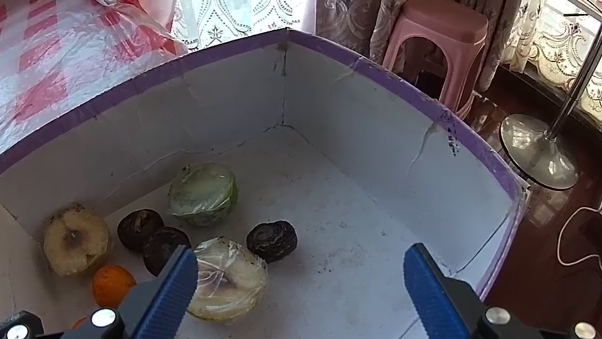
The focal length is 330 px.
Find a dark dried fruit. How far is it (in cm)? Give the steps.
Position in the image: (271, 239)
Edges: (263, 223), (280, 258)
Apparent span = √((280 - 263)² + (258 - 223)²) = 39 px
Physical span ≈ 3.0 cm
Depth = focal length · physical span / apparent span = 330 · 3.0 / 39 = 25.4 cm
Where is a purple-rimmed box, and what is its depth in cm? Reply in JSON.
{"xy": [331, 144], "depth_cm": 31.9}
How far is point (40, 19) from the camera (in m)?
0.348
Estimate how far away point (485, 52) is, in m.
1.218
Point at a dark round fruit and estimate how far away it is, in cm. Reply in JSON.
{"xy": [166, 239], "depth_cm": 23.5}
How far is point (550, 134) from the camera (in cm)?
111.1
